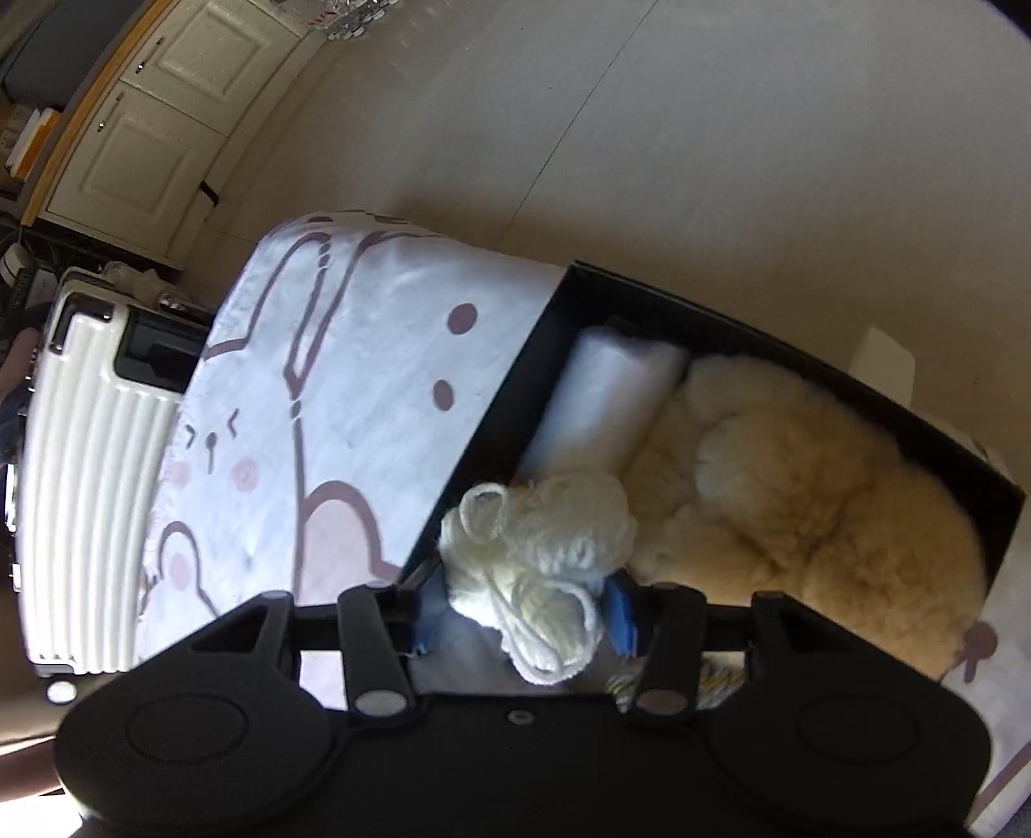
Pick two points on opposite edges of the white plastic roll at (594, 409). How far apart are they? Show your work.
Real span ≈ 3.7 cm
Endpoints: (553, 390), (644, 433)
Span in pixels = sqrt((644 - 553)^2 + (433 - 390)^2) = 101 px
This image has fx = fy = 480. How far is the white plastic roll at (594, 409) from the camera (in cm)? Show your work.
Distance from the camera = focal length * real span / span in pixels = 480 * 3.7 / 101 = 17.6 cm
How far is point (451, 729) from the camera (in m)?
0.052
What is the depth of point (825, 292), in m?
0.325
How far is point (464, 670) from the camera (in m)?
0.186
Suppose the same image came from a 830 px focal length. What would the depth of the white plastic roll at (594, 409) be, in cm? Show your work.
Distance from the camera = focal length * real span / span in pixels = 830 * 3.7 / 101 = 30.4 cm
